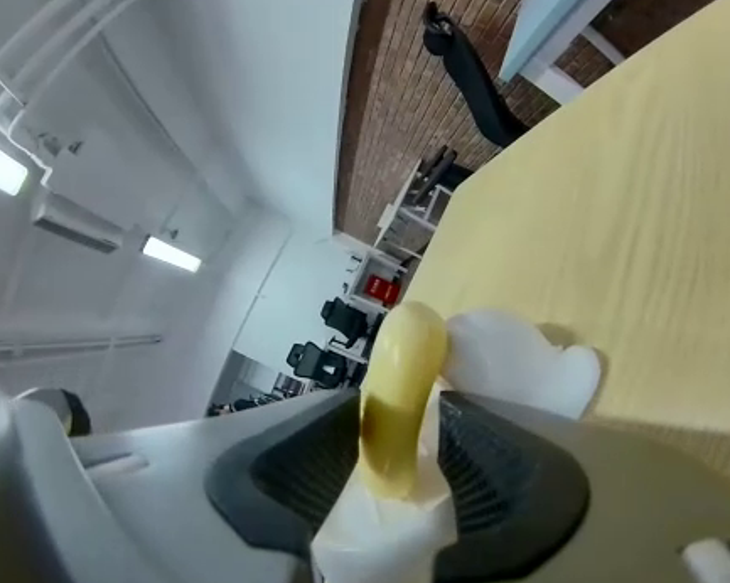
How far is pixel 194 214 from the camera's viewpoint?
3208mm

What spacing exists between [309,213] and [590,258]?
4.048 m

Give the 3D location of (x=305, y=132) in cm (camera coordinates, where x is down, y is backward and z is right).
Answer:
(-135.1, -193.3, -53.9)

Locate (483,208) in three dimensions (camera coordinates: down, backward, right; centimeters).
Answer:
(-10.9, -29.9, 15.4)

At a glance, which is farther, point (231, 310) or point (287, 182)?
point (231, 310)

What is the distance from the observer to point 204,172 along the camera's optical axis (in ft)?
9.556

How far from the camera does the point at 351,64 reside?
123.6cm

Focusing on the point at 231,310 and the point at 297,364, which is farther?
the point at 231,310

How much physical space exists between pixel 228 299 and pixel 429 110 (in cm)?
423.4

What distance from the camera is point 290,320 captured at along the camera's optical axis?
438.5cm

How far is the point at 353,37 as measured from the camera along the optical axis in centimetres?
98.6

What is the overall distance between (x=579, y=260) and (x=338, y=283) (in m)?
4.476

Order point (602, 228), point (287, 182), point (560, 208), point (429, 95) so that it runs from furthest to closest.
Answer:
1. point (287, 182)
2. point (429, 95)
3. point (560, 208)
4. point (602, 228)

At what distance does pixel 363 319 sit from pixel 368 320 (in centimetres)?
46.9

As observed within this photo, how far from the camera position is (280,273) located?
14.560 ft

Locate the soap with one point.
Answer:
[398, 385]

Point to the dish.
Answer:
[530, 356]

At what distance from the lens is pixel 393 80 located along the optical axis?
123.7 cm

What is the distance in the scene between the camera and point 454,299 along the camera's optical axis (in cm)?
28.3
